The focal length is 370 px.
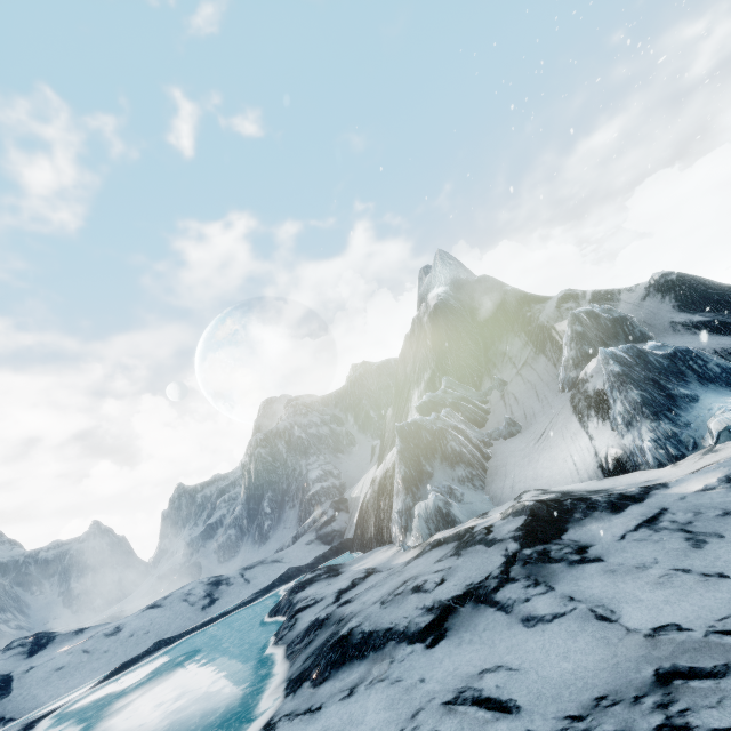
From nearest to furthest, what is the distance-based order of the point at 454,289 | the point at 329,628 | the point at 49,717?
the point at 329,628 < the point at 49,717 < the point at 454,289

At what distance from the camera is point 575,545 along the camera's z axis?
381 inches

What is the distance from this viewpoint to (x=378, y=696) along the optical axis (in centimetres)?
717

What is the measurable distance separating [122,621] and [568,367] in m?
41.3

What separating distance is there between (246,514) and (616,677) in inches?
2664

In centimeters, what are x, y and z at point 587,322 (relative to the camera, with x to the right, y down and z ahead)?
(1690, -326, 2780)

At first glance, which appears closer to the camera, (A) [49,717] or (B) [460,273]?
(A) [49,717]

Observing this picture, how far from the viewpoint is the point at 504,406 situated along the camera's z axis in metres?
32.9

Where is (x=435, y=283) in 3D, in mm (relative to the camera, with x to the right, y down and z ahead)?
(11195, -13015, 58250)

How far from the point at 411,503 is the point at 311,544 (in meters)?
22.1

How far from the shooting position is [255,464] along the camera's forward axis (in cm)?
6875

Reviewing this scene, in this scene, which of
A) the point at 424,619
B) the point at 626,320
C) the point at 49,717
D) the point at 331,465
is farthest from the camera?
the point at 331,465

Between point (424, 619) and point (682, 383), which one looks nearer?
point (424, 619)

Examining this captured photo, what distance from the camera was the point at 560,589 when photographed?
8055 millimetres

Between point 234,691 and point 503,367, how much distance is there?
3347 cm

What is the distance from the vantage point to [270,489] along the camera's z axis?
2547 inches

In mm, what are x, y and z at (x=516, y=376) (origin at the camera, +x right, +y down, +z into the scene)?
(14583, 1046, 35219)

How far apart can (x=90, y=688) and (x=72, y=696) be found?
2827 mm

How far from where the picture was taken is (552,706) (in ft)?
16.3

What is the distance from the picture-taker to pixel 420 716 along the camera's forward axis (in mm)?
5922

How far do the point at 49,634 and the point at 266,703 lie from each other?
34.8m

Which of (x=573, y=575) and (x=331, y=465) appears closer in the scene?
(x=573, y=575)

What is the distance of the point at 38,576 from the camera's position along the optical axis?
7200 centimetres
